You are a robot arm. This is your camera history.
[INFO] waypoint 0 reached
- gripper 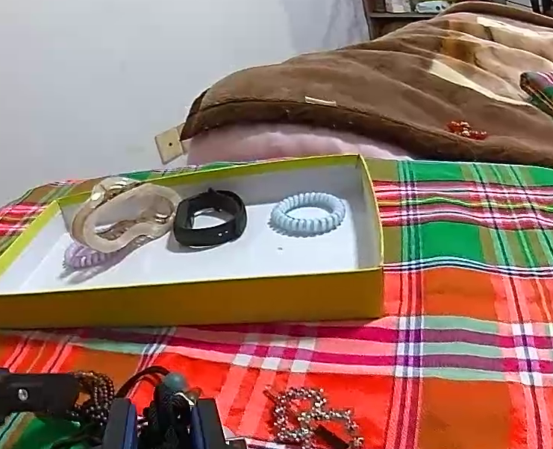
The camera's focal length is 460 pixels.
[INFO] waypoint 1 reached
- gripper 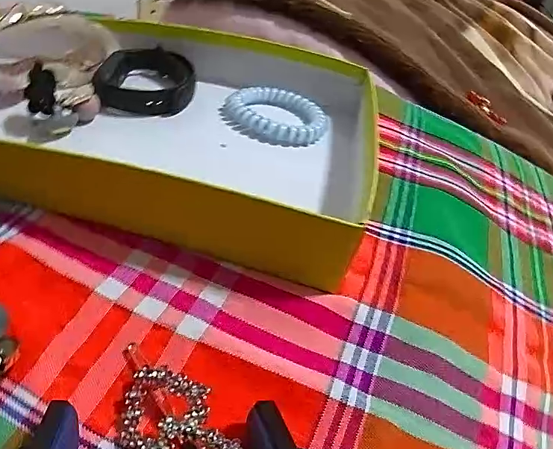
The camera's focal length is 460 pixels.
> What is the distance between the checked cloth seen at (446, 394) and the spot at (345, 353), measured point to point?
4 cm
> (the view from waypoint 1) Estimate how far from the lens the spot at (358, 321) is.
16 cm
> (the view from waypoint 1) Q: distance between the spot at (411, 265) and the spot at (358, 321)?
4 cm
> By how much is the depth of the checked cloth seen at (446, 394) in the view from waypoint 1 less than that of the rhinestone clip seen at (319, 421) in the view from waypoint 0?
5 cm
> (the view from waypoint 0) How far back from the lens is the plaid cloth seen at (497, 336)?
22 cm
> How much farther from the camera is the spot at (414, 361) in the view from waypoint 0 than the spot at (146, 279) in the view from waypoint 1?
6 cm
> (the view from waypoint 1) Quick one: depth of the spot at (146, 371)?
13 cm
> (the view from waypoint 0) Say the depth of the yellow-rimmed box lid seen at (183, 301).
25 cm
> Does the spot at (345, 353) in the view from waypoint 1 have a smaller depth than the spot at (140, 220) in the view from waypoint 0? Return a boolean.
true
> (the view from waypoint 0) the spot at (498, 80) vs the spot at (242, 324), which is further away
the spot at (498, 80)
